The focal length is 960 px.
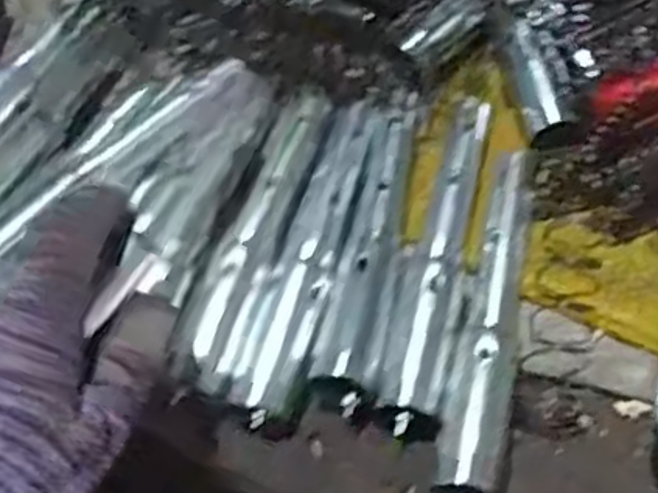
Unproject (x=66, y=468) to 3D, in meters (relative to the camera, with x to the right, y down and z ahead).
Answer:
(-0.073, 0.063, 0.293)

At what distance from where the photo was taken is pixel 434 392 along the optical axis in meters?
0.35

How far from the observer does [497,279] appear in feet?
1.22

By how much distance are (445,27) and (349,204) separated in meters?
0.10

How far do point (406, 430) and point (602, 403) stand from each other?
0.08 m

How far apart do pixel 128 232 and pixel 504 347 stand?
142 mm

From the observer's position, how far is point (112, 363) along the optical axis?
0.32 metres

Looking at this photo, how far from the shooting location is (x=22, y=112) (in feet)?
1.34

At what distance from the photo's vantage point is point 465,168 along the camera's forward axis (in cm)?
39.6

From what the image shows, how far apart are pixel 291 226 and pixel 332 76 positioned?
84 mm

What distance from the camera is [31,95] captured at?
41.1 centimetres

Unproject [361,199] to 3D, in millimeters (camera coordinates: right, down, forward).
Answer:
(15, -19, 397)

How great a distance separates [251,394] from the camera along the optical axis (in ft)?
1.18

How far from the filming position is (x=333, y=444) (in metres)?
0.37

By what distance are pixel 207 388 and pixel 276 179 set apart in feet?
0.30

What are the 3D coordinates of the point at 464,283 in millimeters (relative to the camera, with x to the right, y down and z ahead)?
(54, 14, 372)

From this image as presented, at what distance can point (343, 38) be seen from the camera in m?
0.44
